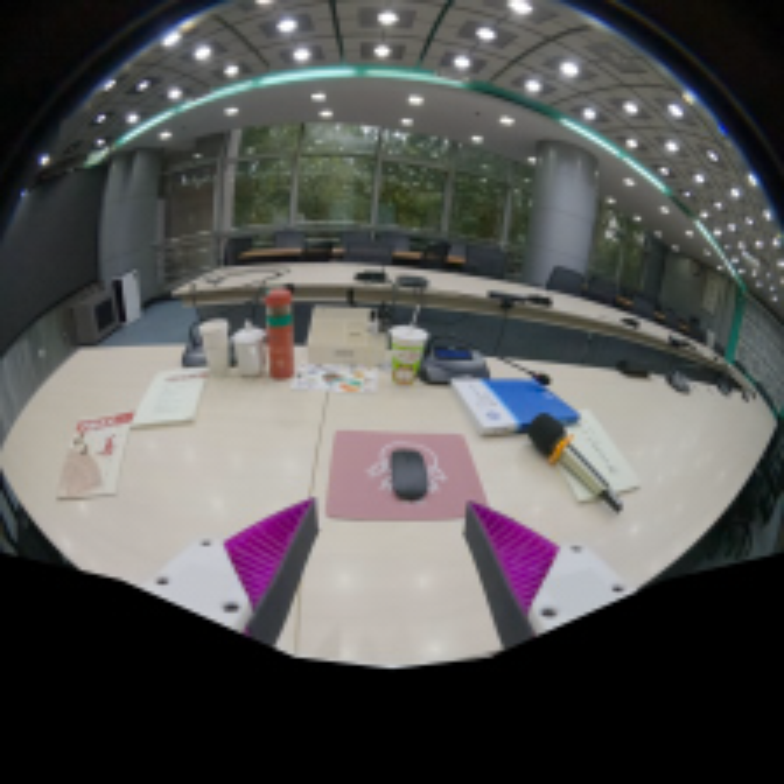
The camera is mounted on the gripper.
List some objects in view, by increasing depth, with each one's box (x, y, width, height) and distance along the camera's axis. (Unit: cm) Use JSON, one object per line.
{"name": "pink mouse pad", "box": [326, 430, 160, 92], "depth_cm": 49.7}
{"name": "black computer mouse", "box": [388, 448, 39, 52], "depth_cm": 51.1}
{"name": "black microphone", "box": [528, 413, 95, 98], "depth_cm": 55.6}
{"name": "paper booklet", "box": [133, 368, 73, 59], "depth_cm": 60.7}
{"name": "paper booklet", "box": [556, 410, 84, 90], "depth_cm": 62.3}
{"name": "red bottle", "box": [266, 287, 28, 95], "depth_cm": 65.6}
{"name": "white paper cup", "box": [200, 318, 28, 56], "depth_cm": 66.0}
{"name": "white jar", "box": [231, 322, 35, 56], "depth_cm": 68.5}
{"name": "blue folder", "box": [452, 378, 129, 56], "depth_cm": 69.3}
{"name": "white paper cup", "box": [388, 326, 39, 59], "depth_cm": 70.7}
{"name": "paper booklet", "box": [290, 364, 88, 28], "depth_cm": 77.3}
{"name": "beige box", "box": [308, 304, 80, 64], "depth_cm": 85.9}

